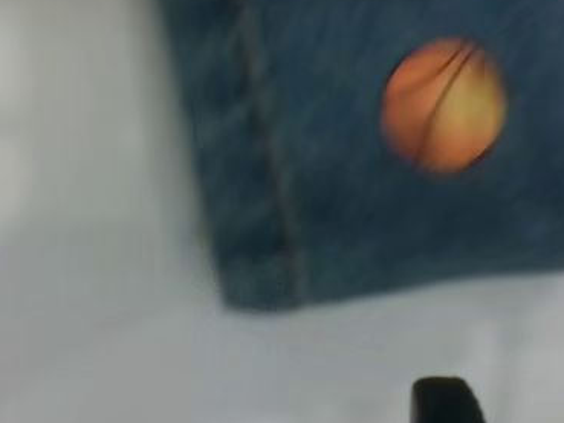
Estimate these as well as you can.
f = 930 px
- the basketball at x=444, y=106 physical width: 2.8 cm
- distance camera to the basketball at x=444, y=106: 20.2 cm
